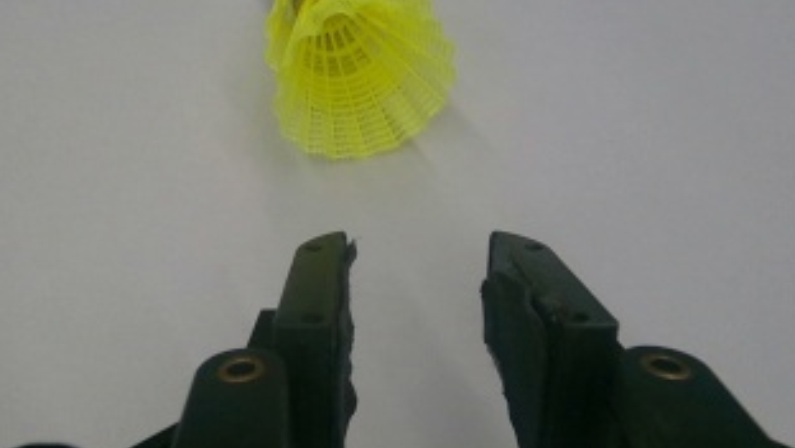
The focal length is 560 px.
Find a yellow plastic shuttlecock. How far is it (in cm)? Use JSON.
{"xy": [358, 44], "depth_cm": 22.4}
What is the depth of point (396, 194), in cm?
21.3
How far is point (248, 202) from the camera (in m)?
0.206
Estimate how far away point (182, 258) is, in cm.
19.5
